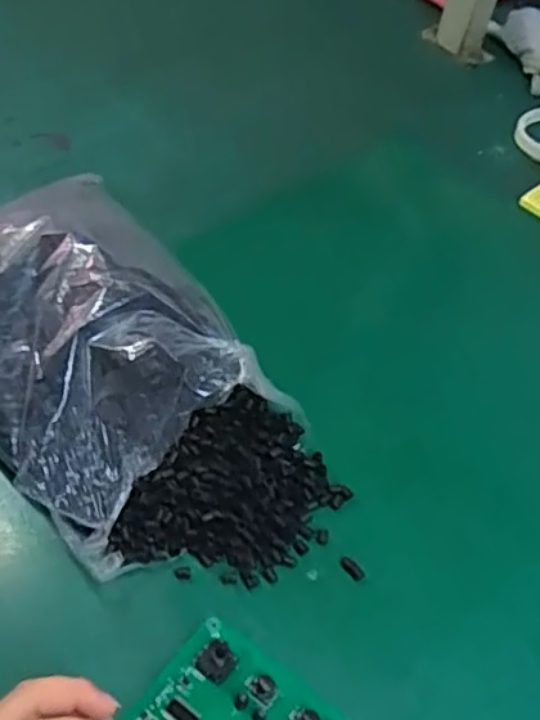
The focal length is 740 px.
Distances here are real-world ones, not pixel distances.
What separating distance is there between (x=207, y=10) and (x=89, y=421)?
75.2cm

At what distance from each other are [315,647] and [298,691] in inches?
1.07

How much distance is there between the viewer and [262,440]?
48.8cm

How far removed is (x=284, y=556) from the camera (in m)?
0.453

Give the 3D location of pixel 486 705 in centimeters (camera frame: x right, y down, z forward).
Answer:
(12.1, 19.3, 41.5)

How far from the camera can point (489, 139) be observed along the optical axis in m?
0.778

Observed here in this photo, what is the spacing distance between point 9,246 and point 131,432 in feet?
0.569

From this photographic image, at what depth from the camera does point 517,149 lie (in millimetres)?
766

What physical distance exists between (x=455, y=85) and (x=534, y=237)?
26.5 centimetres

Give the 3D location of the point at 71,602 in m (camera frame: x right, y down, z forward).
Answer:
(-0.117, 0.143, 0.431)

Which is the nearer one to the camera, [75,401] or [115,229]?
[75,401]

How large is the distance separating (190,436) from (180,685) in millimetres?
158

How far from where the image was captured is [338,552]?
0.462 m

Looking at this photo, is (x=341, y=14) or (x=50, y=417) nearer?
(x=50, y=417)

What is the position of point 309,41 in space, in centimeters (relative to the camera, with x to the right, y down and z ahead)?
(5.2, -42.5, 98.6)

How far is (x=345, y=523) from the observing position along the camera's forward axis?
475mm

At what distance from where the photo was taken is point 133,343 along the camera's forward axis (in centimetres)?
44.8

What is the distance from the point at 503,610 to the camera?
0.453 meters

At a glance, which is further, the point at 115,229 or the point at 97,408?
the point at 115,229

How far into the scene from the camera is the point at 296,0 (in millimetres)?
1003

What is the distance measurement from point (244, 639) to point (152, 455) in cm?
11.9

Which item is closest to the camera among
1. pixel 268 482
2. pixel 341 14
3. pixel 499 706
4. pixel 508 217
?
pixel 499 706

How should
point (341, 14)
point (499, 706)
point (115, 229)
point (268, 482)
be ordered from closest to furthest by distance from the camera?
point (499, 706), point (268, 482), point (115, 229), point (341, 14)
